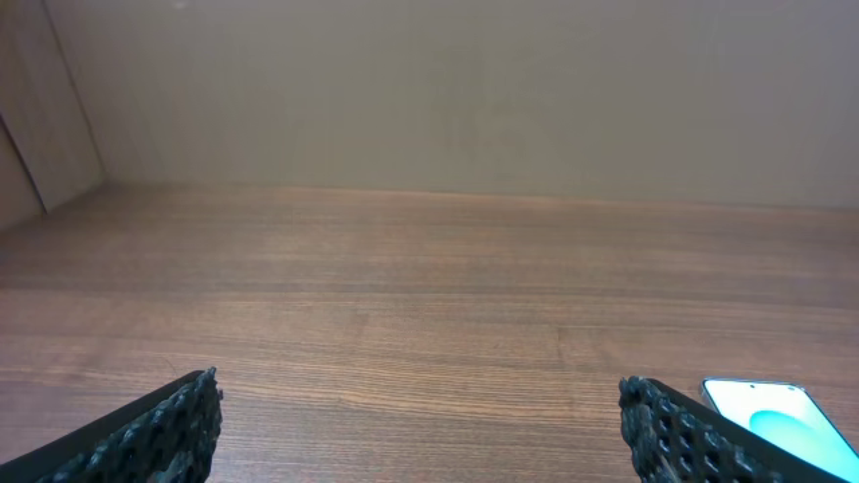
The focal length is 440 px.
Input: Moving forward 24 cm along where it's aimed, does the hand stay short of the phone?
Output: no
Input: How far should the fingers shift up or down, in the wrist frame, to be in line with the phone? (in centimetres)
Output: A correction of 15.9 cm down.
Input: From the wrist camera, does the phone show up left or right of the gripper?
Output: Right.
